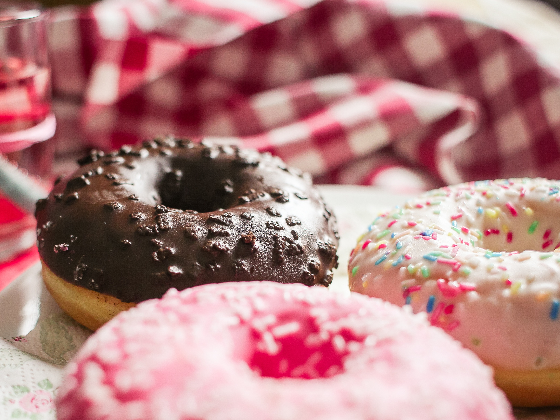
Which of these is closer to the viewer: the surface at [311, 331] or the surface at [361, 129]? Answer: When the surface at [311, 331] and the surface at [361, 129] are compared by distance to the camera, the closer is the surface at [311, 331].
Which of these is closer to the viewer: the surface at [515, 365] or the surface at [18, 186]? Answer: When the surface at [515, 365] and the surface at [18, 186] are compared by distance to the camera, the closer is the surface at [515, 365].
I'm wondering how far the chocolate glazed donut at pixel [180, 223] is from the surface at [311, 331]. Answer: The distance separating the surface at [311, 331] and the chocolate glazed donut at pixel [180, 223] is roughly 5.8 centimetres.
What depth would a depth sensor at the camera report for the chocolate glazed donut at pixel [180, 223]? Answer: Relative to the camera, the chocolate glazed donut at pixel [180, 223] sits at a depth of 24.7 centimetres.
